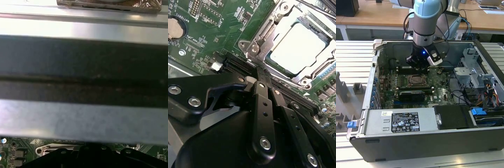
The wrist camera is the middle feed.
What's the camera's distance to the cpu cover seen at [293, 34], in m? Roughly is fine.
About 0.13 metres from the camera.
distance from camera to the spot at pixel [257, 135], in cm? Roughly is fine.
Roughly 7 centimetres.
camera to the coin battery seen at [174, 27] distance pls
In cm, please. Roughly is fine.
Somewhere near 13 centimetres.
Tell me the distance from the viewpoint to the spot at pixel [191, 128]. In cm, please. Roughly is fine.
It's 7 centimetres away.
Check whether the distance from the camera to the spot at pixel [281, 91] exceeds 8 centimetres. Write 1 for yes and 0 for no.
1
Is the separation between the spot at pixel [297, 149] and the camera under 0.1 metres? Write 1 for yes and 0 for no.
1
